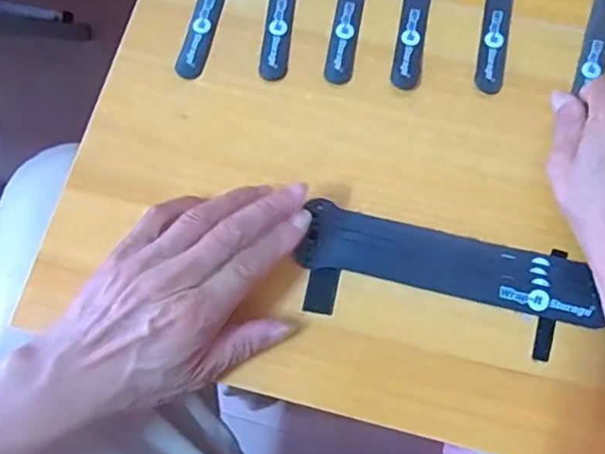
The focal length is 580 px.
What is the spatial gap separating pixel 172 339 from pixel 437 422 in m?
0.165

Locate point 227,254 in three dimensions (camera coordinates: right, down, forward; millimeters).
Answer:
(-42, 16, 338)

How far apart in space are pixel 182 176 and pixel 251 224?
3.30 inches

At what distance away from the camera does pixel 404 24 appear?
1.368 feet

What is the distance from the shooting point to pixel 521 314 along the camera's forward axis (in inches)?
14.15

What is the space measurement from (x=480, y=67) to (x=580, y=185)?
12.3cm

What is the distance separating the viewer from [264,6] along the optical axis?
0.433m

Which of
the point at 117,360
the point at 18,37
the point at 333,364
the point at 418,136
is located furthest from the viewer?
the point at 18,37

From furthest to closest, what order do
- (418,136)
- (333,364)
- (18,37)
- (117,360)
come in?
(18,37) > (418,136) > (333,364) > (117,360)

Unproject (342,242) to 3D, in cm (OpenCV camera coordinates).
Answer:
(2.7, 1.0, 38.0)

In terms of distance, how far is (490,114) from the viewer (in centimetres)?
39.7

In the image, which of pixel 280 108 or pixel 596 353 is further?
pixel 280 108

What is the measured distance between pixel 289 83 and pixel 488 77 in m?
0.142

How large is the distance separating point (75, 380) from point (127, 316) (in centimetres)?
4.3

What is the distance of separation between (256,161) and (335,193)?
5.9 centimetres

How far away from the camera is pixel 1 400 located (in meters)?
0.324

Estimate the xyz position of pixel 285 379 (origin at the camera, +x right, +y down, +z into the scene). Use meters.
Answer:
(-0.009, 0.093, 0.358)

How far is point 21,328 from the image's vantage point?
0.390 metres

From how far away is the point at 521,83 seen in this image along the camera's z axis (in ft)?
1.305

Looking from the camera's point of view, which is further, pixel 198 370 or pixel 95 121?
pixel 95 121

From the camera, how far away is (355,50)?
417 mm

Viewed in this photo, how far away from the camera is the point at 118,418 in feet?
1.368
